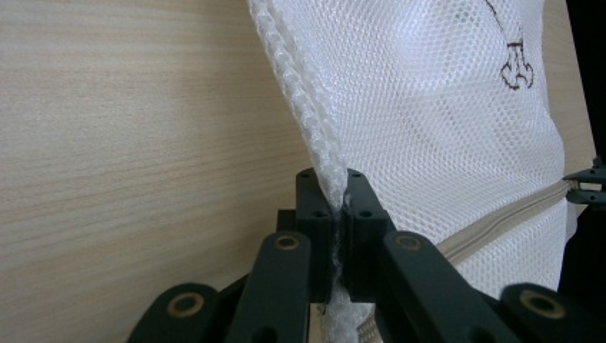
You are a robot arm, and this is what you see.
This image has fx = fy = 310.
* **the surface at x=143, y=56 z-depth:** 0.104 m
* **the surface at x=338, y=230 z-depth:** 0.085 m
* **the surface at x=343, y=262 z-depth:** 0.083 m
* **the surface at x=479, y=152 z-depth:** 0.206 m
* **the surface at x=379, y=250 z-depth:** 0.072 m
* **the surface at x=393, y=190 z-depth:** 0.161 m
